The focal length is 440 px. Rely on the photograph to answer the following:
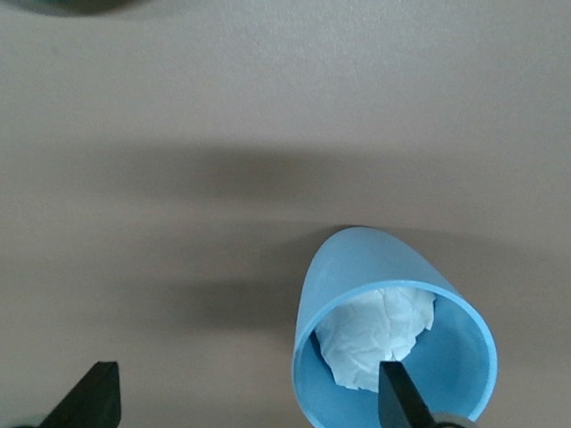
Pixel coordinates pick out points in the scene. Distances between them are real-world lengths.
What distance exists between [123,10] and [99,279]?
0.522 ft

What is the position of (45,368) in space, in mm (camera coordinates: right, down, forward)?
(-161, 104, 293)

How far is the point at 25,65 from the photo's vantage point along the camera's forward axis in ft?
0.78

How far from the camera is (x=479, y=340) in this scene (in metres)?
0.17

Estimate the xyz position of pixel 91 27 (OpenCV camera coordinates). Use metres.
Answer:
(-0.105, -0.101, 0.233)

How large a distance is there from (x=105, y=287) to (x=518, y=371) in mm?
271

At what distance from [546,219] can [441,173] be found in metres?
0.07

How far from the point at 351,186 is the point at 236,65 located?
94 mm

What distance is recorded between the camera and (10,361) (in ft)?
0.96

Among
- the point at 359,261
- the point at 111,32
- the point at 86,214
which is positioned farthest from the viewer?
the point at 86,214

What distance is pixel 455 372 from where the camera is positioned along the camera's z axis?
19.4 cm

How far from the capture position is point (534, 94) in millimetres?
240

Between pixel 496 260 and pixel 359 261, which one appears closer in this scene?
pixel 359 261

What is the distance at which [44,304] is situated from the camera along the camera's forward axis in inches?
11.01

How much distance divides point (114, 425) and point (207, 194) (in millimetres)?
139

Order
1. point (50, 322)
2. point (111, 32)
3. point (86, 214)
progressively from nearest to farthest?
point (111, 32) → point (86, 214) → point (50, 322)

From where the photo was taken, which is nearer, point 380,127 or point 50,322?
point 380,127

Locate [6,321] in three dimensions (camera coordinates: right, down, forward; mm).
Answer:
(-183, 70, 284)

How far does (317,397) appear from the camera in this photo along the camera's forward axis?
191 mm

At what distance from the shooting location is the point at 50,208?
26.2 centimetres

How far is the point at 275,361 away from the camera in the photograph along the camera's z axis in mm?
289

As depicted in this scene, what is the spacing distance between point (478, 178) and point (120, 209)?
0.21 metres

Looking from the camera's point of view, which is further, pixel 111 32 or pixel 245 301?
pixel 245 301
